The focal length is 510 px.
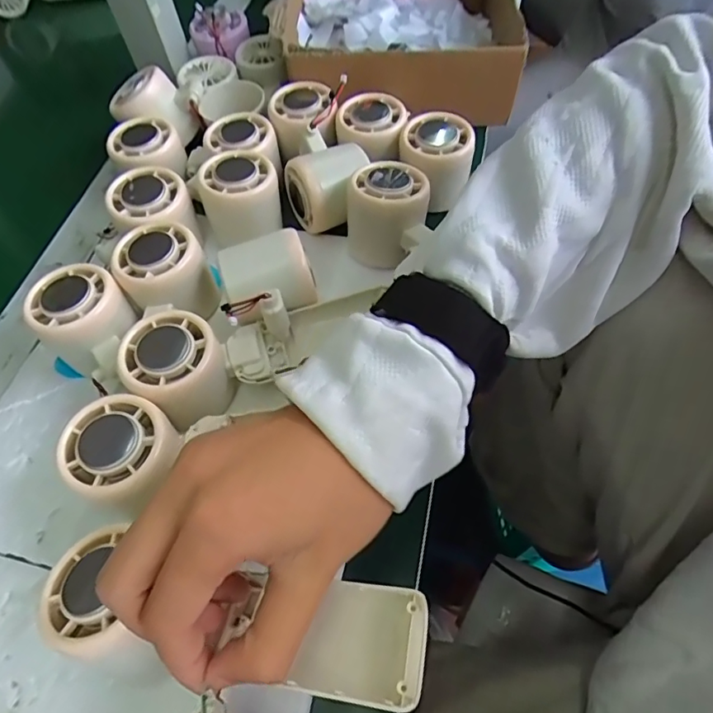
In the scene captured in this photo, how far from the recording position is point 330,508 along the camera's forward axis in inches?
7.47

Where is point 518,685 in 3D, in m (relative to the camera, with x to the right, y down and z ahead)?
(0.115, 0.233, 0.363)

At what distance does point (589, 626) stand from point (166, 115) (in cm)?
52.9

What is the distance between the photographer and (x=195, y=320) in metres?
0.297

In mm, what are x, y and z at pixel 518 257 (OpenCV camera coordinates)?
(67, -41, 211)

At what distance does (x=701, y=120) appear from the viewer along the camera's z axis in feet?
0.652

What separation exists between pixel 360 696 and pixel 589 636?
10.53 inches

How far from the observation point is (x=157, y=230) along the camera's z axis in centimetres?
33.8

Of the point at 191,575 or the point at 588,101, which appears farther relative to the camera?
the point at 588,101

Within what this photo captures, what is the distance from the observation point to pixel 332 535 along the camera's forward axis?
0.632 feet

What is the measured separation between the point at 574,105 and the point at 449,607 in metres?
0.711

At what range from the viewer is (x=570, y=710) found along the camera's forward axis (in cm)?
34.2

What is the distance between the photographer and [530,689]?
35.8 cm

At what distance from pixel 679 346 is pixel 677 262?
0.040 metres

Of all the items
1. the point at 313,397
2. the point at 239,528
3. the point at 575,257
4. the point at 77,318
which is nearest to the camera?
the point at 239,528

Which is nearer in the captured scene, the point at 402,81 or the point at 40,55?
the point at 402,81

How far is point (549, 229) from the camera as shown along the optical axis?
0.211m

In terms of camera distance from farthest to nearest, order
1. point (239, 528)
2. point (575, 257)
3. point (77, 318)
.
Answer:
point (77, 318)
point (575, 257)
point (239, 528)

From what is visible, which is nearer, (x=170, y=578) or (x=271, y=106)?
(x=170, y=578)

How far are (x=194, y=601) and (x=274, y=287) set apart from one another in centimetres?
19.1

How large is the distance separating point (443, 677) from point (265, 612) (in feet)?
0.844

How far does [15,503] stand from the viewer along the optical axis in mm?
304

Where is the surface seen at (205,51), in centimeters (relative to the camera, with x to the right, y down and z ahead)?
(-14.3, -28.8, 48.4)
